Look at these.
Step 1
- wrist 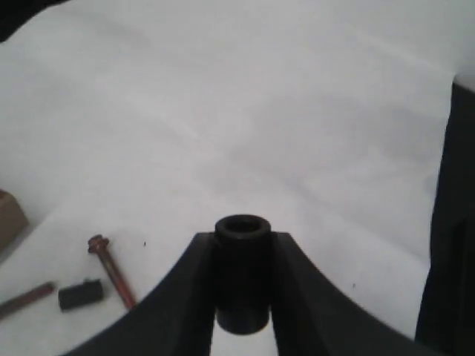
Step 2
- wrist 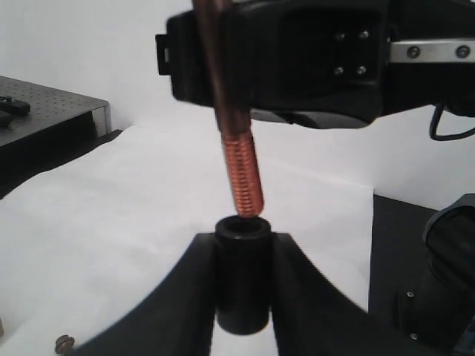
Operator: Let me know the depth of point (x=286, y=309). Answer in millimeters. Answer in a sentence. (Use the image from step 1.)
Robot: The camera is 87 mm from point (x=286, y=309).
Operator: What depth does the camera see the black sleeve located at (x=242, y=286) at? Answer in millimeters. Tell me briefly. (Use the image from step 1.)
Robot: Approximately 104 mm.
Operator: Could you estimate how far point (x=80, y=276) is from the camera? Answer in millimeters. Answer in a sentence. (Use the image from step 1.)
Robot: The depth is 323 mm.
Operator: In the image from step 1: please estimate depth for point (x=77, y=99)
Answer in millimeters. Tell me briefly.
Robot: Roughly 426 mm.
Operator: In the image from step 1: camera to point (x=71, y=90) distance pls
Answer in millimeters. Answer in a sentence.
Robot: The camera is 431 mm from point (x=71, y=90).
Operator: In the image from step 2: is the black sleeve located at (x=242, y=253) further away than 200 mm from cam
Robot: no
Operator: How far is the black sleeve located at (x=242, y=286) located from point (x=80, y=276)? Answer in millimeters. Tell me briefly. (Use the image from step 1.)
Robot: Close to 267 mm.
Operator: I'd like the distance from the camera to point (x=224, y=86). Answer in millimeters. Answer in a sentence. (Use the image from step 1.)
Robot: It's about 480 mm away.
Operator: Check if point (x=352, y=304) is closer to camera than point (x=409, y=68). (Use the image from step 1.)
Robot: yes
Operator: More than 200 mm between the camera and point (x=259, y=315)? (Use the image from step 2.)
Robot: no
